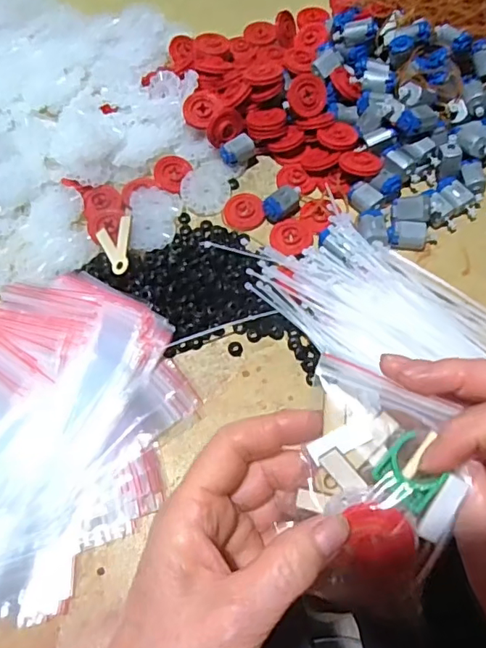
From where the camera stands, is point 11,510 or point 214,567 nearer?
point 214,567

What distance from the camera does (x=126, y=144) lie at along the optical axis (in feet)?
1.406

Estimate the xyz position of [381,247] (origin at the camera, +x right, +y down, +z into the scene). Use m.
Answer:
(0.100, -0.055, 0.375)

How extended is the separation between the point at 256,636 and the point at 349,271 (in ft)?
0.785

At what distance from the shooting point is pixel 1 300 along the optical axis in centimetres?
38.0

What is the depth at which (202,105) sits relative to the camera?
0.420m

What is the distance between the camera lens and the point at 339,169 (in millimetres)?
413

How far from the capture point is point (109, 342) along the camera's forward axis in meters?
0.351

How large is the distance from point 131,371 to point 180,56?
31.7 cm

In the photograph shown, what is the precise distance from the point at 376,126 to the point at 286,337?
190 mm

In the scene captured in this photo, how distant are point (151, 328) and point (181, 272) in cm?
4.8

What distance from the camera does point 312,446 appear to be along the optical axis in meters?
0.230

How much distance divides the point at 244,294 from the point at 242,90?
0.591 feet

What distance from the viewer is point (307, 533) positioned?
0.211 metres

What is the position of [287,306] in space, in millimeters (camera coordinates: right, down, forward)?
(31, -12, 357)

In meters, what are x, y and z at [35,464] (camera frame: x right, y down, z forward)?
(-0.129, 0.088, 0.323)

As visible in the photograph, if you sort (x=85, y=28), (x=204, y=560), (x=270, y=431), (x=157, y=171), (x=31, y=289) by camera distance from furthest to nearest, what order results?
(x=85, y=28), (x=157, y=171), (x=31, y=289), (x=270, y=431), (x=204, y=560)

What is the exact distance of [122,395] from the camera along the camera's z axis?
345mm

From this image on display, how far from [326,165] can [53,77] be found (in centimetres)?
24.8

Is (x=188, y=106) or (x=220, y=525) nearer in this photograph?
(x=220, y=525)

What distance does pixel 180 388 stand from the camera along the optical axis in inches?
13.77

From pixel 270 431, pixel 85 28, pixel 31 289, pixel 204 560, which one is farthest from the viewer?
pixel 85 28

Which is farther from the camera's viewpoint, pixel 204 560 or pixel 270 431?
pixel 270 431
